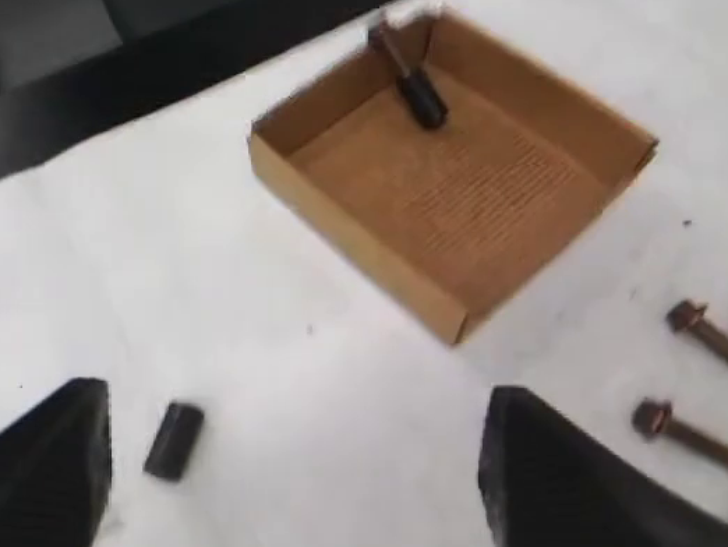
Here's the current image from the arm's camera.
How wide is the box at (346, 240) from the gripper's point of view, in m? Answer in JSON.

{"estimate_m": 0.163}

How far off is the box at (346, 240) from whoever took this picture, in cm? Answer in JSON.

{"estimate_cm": 35.4}

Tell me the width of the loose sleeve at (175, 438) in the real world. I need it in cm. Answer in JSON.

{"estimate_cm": 1.9}

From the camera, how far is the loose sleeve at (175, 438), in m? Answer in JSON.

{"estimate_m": 0.309}

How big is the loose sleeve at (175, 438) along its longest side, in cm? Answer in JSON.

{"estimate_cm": 3.5}

